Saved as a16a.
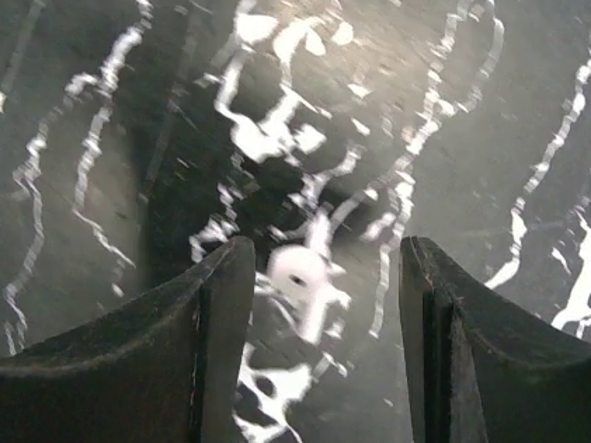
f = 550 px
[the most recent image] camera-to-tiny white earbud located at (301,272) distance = 17.2 cm
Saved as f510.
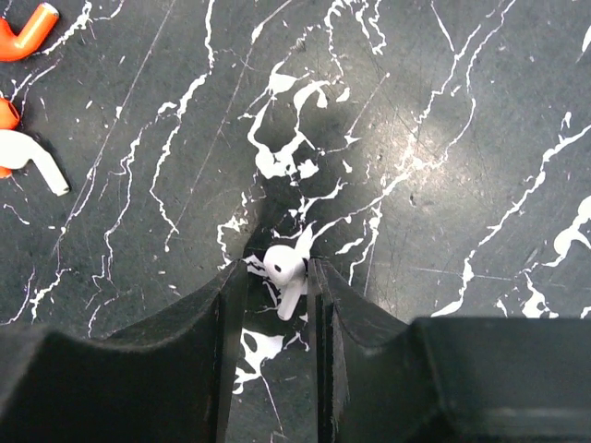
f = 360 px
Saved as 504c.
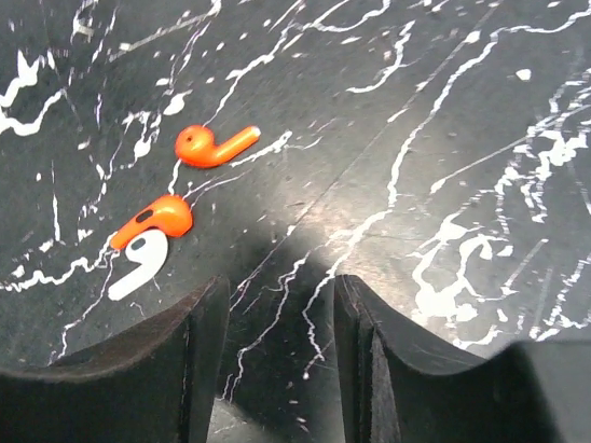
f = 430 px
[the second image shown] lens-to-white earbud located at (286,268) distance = 15.0 cm
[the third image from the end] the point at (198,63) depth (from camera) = 14.7 cm
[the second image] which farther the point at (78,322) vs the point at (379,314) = the point at (78,322)
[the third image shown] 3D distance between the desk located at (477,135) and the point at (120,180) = 14.8 cm
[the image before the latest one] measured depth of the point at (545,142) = 13.3 cm
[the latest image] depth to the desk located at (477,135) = 17.6 cm
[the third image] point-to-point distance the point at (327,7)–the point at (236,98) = 5.5 cm
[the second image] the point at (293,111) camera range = 13.9 cm
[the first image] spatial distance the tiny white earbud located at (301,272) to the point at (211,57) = 6.9 cm
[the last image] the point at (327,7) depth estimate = 17.9 cm
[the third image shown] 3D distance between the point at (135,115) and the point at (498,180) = 15.2 cm
